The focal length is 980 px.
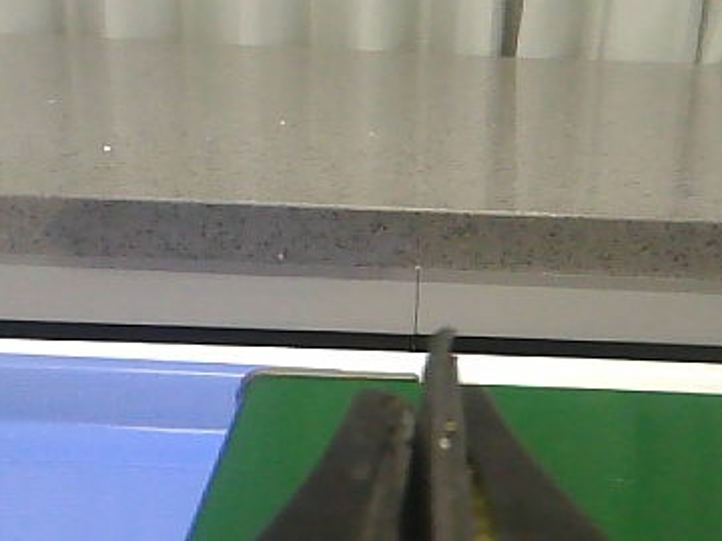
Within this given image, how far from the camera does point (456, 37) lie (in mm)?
1131

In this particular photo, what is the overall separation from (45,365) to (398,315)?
8.27 inches

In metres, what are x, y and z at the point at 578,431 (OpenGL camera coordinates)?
(0.090, -0.066, -0.404)

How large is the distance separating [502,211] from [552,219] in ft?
0.10

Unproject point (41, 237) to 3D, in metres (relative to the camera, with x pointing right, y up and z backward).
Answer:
(-0.194, 0.021, -0.612)

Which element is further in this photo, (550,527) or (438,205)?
(438,205)

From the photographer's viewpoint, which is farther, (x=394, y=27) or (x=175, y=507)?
(x=394, y=27)

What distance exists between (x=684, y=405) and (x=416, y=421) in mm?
342

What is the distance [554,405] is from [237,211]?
254 millimetres

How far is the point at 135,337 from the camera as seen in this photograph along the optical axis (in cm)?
64.0

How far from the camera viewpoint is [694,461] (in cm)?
38.3

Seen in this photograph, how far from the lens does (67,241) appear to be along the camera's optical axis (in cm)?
61.3

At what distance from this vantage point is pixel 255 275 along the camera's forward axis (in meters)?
0.62

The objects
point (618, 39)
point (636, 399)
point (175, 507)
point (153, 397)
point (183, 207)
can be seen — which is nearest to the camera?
point (636, 399)

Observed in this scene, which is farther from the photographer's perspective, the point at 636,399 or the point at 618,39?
the point at 618,39

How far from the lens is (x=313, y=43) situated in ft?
3.81

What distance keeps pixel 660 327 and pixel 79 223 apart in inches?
14.30

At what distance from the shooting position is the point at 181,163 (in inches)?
26.65

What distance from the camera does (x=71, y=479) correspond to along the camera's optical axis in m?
0.48

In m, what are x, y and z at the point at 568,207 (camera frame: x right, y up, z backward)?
(0.128, 0.039, -0.599)

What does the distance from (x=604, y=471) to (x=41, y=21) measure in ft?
3.28

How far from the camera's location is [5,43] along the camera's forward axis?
1118mm

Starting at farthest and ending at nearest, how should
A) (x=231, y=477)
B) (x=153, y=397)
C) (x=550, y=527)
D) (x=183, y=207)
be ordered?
(x=183, y=207), (x=153, y=397), (x=231, y=477), (x=550, y=527)
